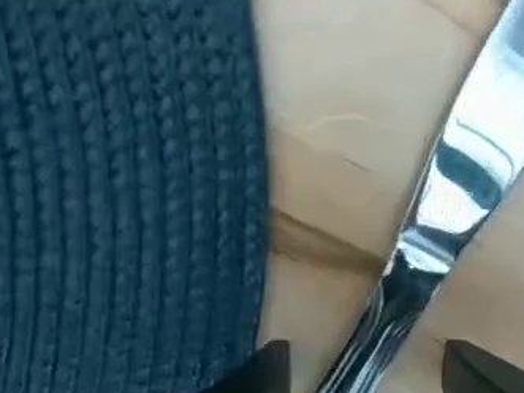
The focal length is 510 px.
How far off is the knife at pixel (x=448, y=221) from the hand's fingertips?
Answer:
~0.033m
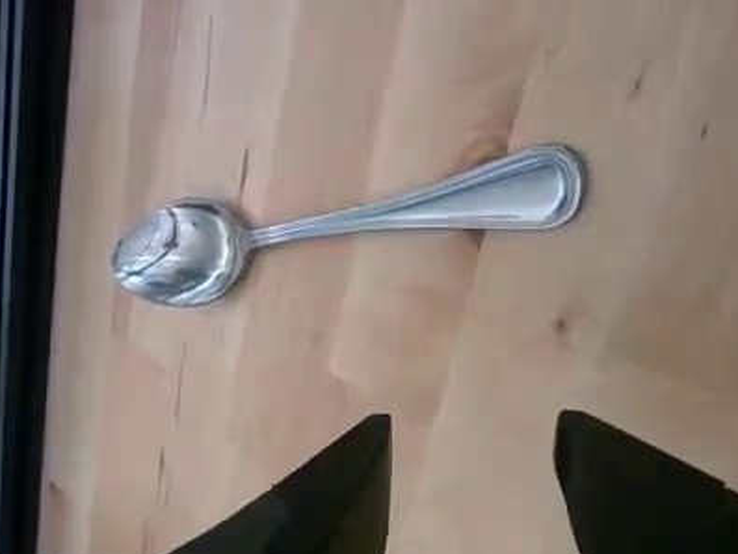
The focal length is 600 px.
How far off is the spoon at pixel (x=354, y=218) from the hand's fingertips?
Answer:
~0.102m
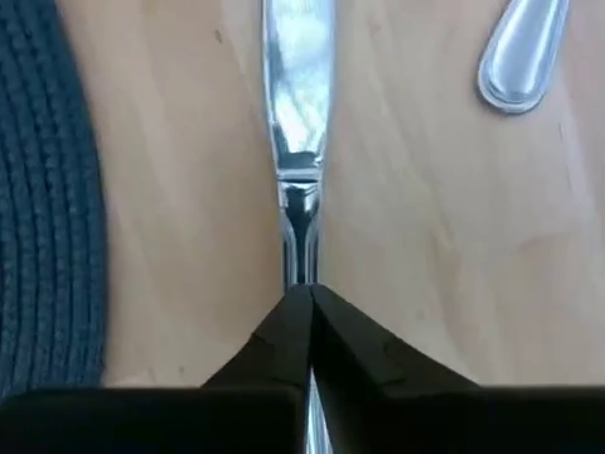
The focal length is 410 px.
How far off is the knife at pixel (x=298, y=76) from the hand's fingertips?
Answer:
~0.061m
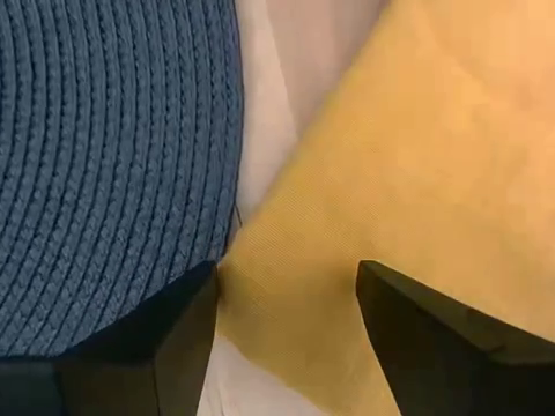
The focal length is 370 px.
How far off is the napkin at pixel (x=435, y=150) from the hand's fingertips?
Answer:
~0.063m
